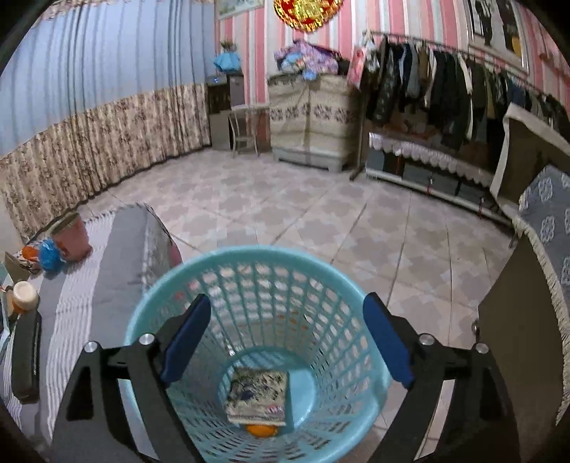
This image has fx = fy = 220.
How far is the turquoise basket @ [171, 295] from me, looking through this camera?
221 millimetres

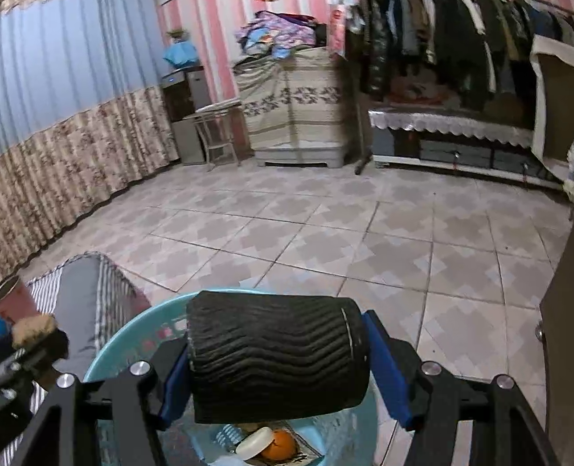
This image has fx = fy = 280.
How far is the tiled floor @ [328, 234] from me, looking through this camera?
1228 millimetres

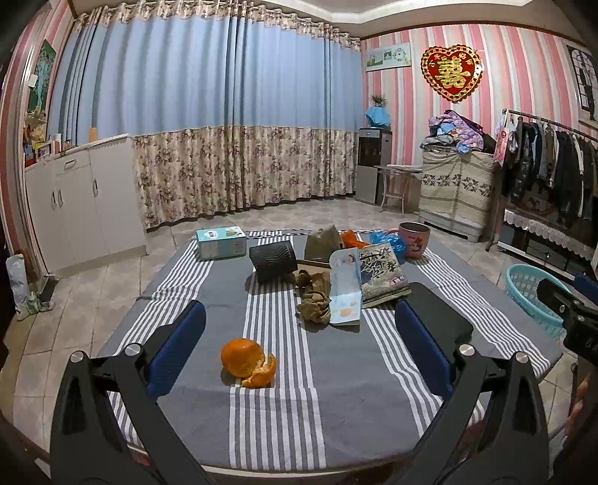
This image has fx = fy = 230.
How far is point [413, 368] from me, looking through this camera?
218 millimetres

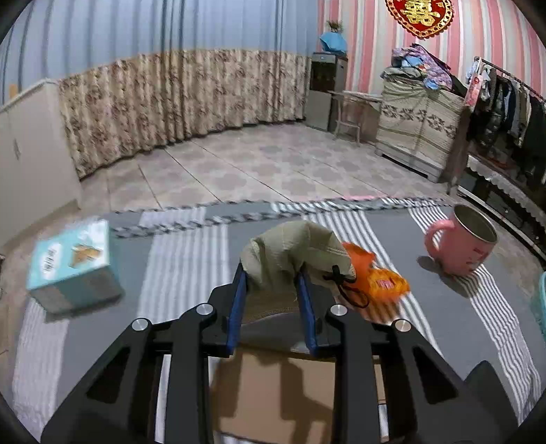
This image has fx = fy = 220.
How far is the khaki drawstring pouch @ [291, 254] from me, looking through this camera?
101 millimetres

